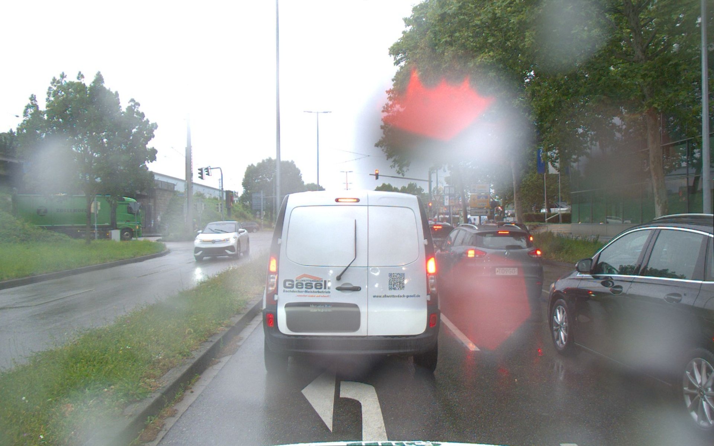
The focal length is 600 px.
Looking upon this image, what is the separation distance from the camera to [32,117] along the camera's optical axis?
31.1 m

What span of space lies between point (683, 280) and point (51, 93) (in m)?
33.5

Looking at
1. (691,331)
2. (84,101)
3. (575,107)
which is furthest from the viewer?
(84,101)

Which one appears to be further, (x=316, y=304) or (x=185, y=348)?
(x=185, y=348)

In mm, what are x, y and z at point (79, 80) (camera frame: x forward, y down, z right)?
(31502, -6925, -14870)

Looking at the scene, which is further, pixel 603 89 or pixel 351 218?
pixel 603 89

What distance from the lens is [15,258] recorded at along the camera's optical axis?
2290 centimetres

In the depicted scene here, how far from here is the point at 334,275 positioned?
557cm

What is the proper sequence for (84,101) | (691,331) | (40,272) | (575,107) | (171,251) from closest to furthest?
(691,331)
(40,272)
(575,107)
(84,101)
(171,251)

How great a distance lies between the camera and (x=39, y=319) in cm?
1018

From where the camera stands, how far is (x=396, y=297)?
557 cm

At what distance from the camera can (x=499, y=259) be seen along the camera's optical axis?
11.5 metres

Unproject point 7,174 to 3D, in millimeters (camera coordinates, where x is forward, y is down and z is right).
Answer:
(49459, -3516, -29290)

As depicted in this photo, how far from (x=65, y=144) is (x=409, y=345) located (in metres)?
31.3

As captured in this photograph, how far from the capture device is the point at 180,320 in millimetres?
7812

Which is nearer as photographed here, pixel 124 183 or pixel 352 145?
pixel 352 145

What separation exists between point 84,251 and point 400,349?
2587 cm

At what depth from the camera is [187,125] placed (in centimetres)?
5236

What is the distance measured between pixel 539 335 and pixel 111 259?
1929 cm

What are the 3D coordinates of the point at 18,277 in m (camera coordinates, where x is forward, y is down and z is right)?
(17.79, 1.64, -10.20)

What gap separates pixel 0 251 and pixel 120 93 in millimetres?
12128

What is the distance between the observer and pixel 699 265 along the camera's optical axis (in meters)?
4.75

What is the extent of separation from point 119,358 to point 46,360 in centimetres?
131
